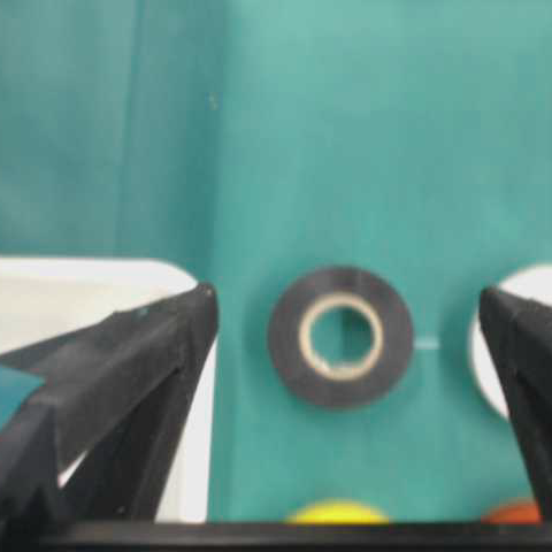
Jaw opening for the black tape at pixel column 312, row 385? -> About 6.6 centimeters
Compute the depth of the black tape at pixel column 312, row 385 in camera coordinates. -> About 33.6 centimeters
